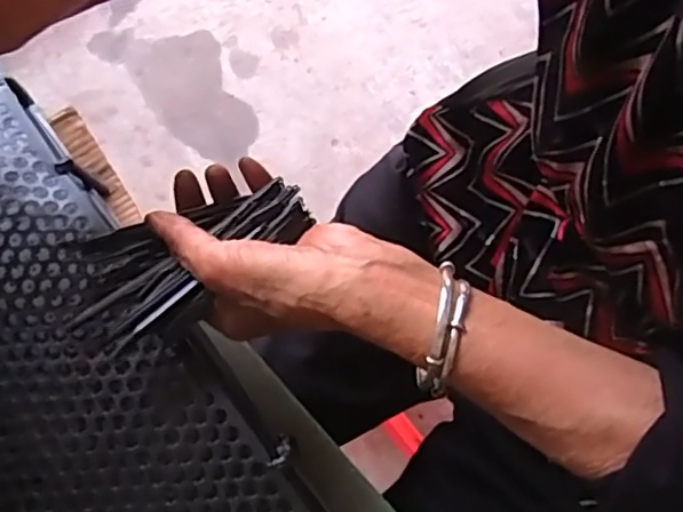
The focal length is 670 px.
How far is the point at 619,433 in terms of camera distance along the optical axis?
0.31 meters

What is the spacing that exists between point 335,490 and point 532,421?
172 millimetres

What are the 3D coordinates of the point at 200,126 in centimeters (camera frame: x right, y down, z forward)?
(-25.0, -23.1, 119.6)

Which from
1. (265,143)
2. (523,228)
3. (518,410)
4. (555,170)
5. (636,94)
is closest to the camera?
(636,94)

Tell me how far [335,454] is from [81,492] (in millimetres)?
163

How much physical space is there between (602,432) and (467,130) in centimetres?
23.8

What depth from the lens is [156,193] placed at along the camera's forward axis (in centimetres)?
115.3

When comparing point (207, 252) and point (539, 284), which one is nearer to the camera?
point (207, 252)

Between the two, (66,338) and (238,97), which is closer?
(66,338)

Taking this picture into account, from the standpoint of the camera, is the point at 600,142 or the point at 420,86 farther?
the point at 420,86

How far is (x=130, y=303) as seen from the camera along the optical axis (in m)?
0.37

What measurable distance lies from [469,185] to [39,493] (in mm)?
327

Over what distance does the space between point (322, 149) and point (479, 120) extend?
0.72 metres

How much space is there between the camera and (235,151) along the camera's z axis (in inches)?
47.01

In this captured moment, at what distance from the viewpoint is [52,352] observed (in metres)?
0.37

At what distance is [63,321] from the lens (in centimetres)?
37.1

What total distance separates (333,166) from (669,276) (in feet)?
2.91

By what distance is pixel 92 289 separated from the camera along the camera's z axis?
374 millimetres

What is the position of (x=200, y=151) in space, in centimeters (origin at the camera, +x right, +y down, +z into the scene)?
(-24.8, -18.5, 118.6)

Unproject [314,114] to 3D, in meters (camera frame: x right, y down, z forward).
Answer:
(-0.049, -0.252, 1.198)

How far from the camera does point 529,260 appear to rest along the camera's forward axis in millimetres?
407

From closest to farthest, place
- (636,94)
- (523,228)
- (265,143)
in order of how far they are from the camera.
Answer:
(636,94), (523,228), (265,143)

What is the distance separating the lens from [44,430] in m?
0.36
